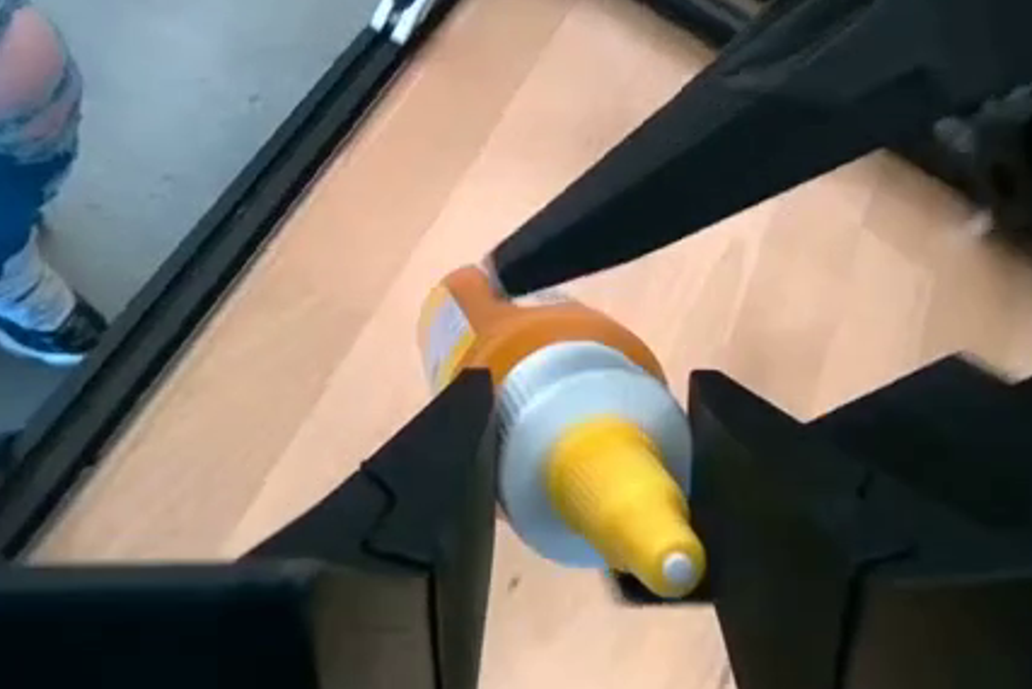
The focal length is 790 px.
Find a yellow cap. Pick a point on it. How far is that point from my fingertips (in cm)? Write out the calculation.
Where the fingertips would meet: pixel (599, 409), depth ≈ 10.9 cm
Yellow cap: pixel (615, 494), depth ≈ 9.1 cm
Ahead = object depth - fingertip depth = 9.1 - 10.9 = -1.8 cm
Right of the fingertips ≈ 0.0 cm
Down from the fingertips ≈ 0.7 cm
Total distance = √(ahead² + right² + down²) = √((-1.8)² + 0.0² + 0.7²) = 1.9 cm
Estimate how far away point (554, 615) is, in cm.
28.4
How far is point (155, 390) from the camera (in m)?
0.281
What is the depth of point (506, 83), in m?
0.381
